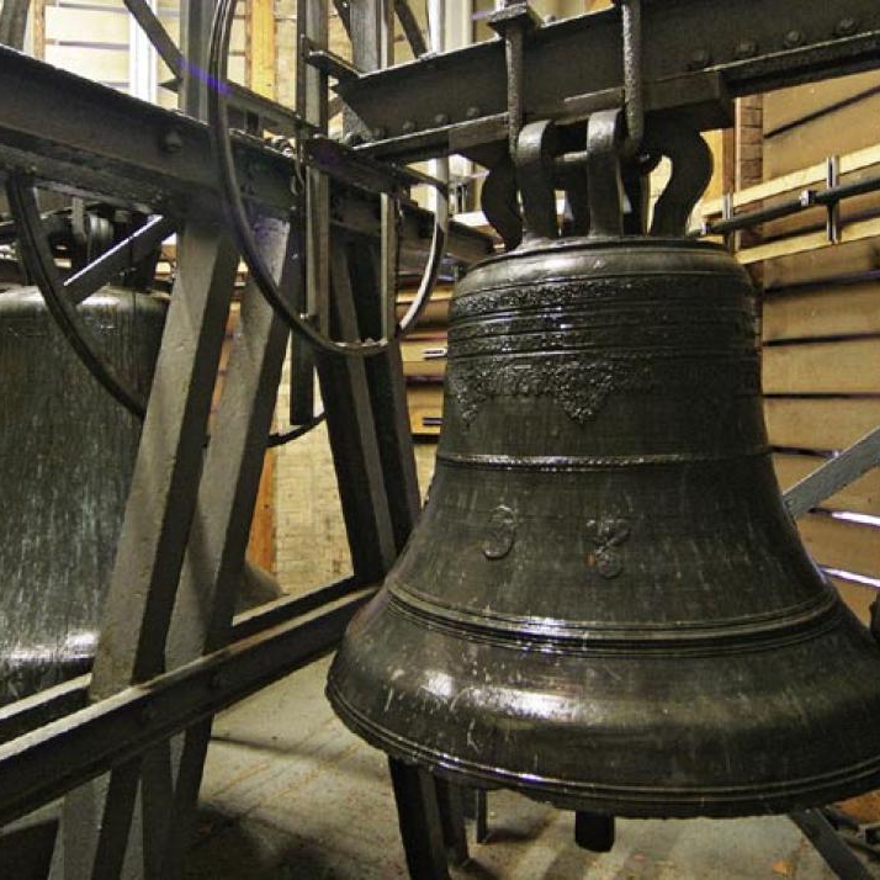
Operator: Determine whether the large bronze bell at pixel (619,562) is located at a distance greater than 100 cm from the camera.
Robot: yes
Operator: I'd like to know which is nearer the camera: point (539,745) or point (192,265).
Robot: point (539,745)
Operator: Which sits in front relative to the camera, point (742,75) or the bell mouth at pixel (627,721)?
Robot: bell mouth at pixel (627,721)
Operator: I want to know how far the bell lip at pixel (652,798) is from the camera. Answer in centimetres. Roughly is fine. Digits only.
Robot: 190
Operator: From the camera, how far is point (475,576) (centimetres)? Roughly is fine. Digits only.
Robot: 228
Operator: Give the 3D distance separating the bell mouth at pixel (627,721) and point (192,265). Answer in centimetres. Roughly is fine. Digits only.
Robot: 200
